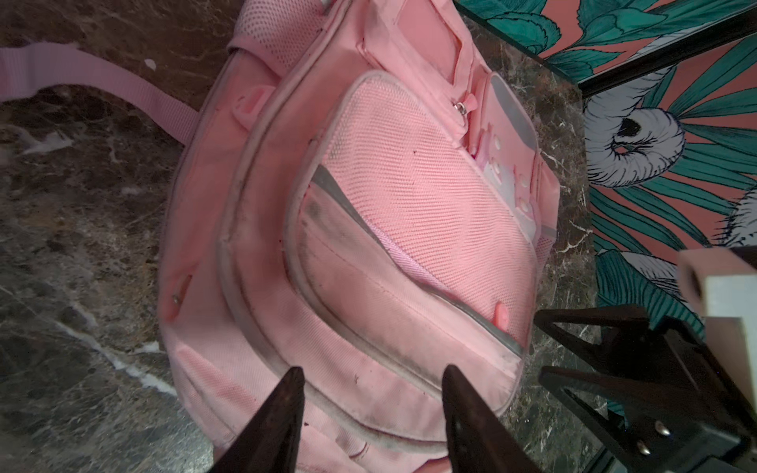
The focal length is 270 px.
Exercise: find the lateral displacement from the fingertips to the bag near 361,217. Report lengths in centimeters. 0.3 cm left
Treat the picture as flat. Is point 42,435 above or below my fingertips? below
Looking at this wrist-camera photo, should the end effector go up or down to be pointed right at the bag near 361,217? up
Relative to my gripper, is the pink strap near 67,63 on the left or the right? left
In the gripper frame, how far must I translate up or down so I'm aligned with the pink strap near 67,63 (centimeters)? 9.9 cm up
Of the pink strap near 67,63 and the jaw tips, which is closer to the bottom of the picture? the jaw tips
